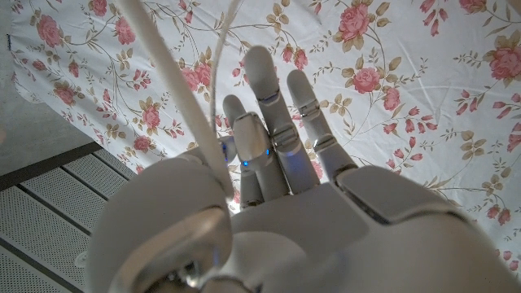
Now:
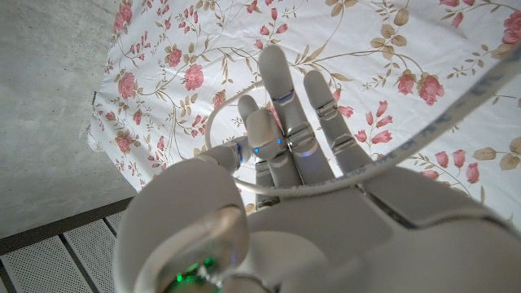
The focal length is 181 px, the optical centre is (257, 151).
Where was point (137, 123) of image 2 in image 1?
[76, 75]
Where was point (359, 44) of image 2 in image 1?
[259, 18]
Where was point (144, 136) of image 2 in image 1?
[87, 88]
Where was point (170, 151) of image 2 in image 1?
[117, 103]
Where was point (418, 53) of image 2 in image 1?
[295, 31]
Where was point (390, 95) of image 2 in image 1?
[278, 62]
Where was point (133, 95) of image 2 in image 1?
[61, 44]
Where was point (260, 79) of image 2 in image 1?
[187, 39]
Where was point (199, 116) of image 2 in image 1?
[138, 71]
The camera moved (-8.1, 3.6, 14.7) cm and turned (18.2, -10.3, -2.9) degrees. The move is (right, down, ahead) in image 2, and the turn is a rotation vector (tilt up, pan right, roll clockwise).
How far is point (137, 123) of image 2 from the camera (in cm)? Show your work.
Same point in image 1: (76, 75)
Lens distortion: small, but non-square pixels can throw off triangulation
Estimated depth ≈ 51.3 cm
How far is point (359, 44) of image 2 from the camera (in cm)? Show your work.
Same point in image 1: (259, 18)
Lens distortion: small, but non-square pixels can throw off triangulation
Estimated depth ≈ 30.6 cm
